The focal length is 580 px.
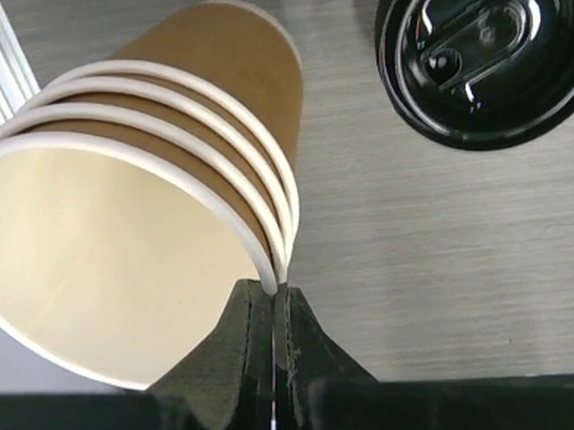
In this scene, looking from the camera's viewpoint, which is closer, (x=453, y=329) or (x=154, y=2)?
(x=154, y=2)

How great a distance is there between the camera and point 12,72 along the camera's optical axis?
0.297m

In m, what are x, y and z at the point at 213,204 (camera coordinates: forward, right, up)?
(0.131, -0.017, 0.002)

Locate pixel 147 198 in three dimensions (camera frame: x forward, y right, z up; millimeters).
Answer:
(201, -49, 6)

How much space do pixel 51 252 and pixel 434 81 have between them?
16.2 cm

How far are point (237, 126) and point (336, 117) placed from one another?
15.1cm

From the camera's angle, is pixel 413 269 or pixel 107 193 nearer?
pixel 107 193

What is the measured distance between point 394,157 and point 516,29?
3.57 inches

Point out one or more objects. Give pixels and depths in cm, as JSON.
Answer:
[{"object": "flat round black plastic lid", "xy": [498, 29], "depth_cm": 23.5}, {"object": "brown kraft-paper takeout cups", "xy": [232, 59], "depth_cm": 17.9}]

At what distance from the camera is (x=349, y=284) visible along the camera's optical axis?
361 millimetres

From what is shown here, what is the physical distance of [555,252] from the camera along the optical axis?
0.332m

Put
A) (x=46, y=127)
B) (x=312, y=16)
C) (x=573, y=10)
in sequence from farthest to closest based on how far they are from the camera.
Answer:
(x=312, y=16) > (x=573, y=10) > (x=46, y=127)

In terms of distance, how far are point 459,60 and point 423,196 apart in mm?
95

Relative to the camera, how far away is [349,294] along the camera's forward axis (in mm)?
366

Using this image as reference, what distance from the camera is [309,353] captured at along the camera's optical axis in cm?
9.4

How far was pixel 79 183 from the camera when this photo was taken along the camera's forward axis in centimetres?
18.2

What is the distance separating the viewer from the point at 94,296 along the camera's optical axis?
0.187 m

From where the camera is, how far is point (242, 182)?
0.139m
